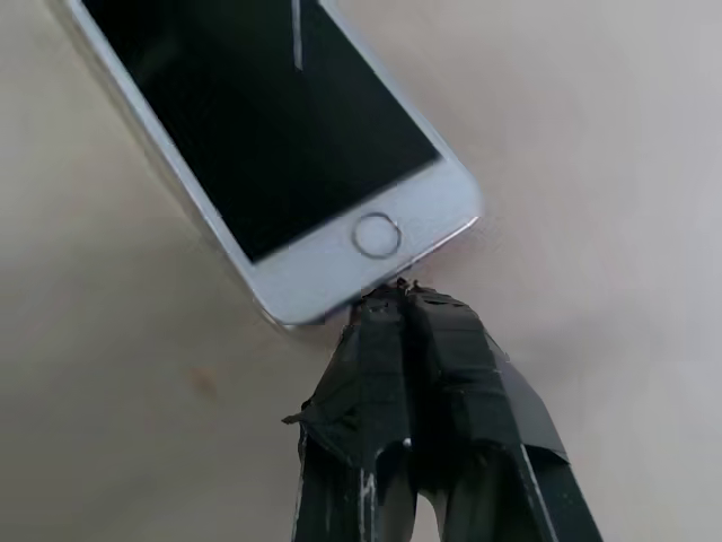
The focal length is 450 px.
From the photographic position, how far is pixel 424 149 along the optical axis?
0.347 feet

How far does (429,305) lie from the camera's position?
80 mm

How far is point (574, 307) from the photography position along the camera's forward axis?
4.41 inches

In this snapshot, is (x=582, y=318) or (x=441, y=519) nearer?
(x=441, y=519)

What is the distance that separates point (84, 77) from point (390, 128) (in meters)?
0.073

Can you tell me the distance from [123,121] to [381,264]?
68mm

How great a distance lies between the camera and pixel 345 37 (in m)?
0.111

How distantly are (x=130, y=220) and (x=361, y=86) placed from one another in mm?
62

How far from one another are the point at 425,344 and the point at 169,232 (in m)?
0.062

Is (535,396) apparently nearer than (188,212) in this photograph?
Yes

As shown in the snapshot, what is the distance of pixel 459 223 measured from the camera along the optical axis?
0.103 metres

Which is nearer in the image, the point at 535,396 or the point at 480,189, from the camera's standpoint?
the point at 535,396

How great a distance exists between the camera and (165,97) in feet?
0.319

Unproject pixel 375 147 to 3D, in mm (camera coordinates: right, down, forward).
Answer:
(4, -29, 104)

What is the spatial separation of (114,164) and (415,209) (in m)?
0.069

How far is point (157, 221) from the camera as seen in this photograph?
3.84 inches

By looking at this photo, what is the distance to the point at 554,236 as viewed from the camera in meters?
0.115

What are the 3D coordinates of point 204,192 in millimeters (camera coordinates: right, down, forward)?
(-32, -16, 93)

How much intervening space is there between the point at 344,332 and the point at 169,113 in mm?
61

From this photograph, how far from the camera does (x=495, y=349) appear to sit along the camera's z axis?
7.1cm

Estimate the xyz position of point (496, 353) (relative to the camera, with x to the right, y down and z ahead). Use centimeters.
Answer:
(2.2, 1.3, 7.0)
